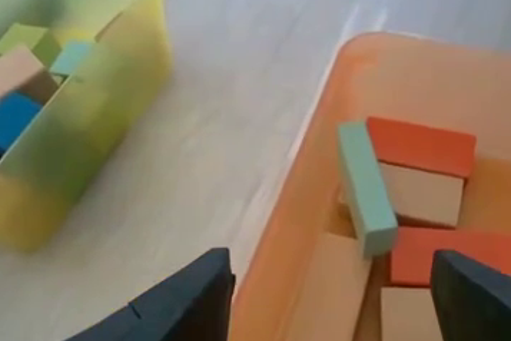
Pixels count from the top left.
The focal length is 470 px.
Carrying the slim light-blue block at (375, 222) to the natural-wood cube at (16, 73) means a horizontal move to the left in the frame.
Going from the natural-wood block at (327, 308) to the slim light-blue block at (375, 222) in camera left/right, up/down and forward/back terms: 0.020 m right, 0.040 m up and 0.012 m back.
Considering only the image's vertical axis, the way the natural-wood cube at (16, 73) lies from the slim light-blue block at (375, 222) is up.
